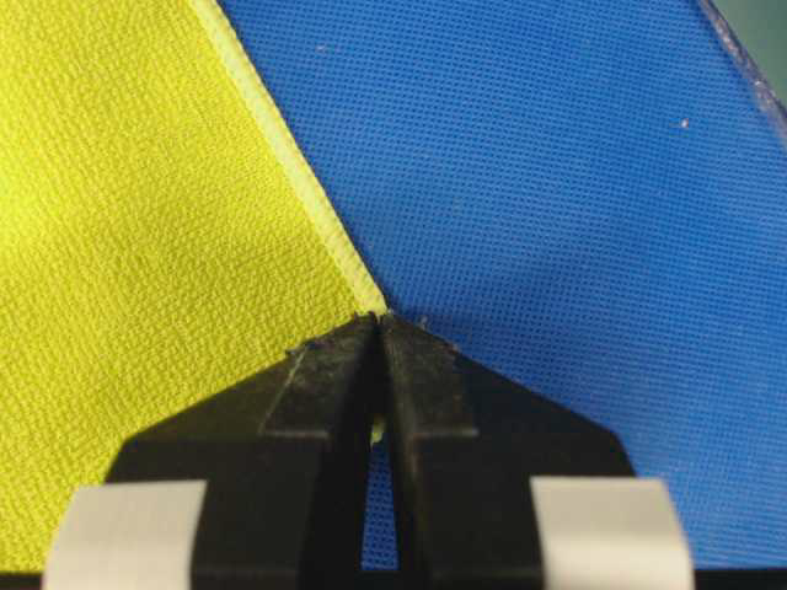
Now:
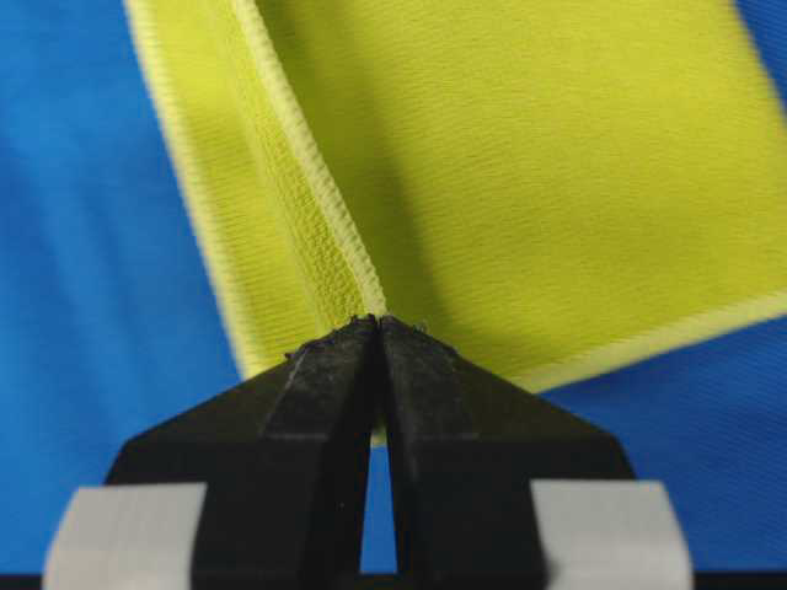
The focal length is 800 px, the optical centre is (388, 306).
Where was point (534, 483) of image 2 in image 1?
on the gripper
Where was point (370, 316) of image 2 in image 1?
moved
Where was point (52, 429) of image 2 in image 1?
out of view
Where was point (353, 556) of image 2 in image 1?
on the gripper
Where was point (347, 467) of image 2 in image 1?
on the gripper
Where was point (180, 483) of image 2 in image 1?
on the gripper
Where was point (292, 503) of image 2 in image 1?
on the gripper
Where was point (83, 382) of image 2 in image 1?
out of view
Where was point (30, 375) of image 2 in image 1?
out of view
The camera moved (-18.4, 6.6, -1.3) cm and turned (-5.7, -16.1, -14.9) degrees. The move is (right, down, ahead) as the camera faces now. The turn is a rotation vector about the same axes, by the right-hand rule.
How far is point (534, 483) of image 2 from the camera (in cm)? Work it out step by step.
In image 1: it moves with the camera, so can't triangulate
Depth by eye: about 8.0 cm
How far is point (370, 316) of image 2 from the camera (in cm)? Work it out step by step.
In image 1: it moved, so can't triangulate
Depth by eye: about 15.2 cm
